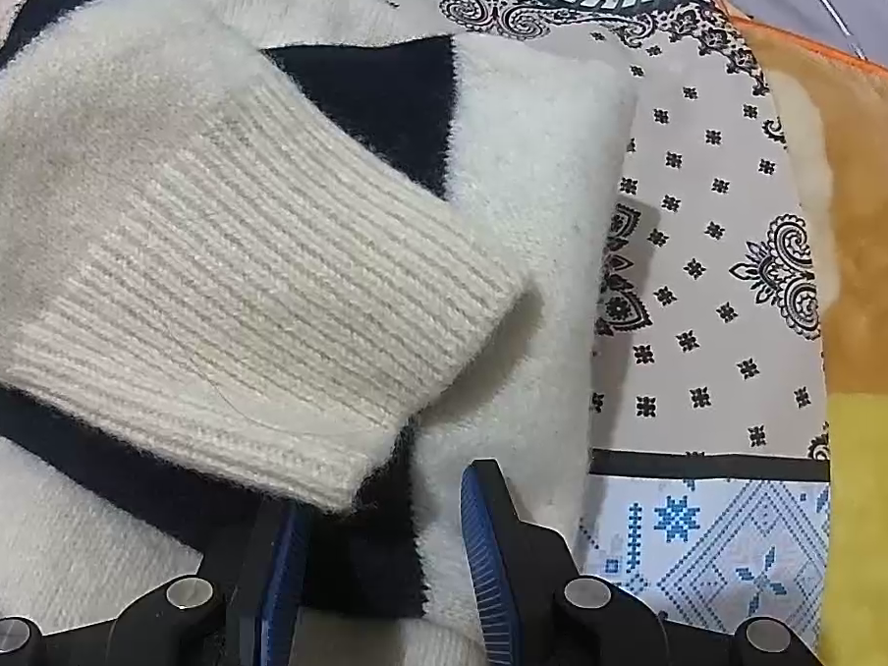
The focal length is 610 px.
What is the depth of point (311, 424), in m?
0.104
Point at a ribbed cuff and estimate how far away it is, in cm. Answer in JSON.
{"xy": [276, 300], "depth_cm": 10.2}
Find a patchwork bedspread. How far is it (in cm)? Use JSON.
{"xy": [821, 437], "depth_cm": 15.7}
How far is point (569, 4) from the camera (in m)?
0.243
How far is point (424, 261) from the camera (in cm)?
10.7
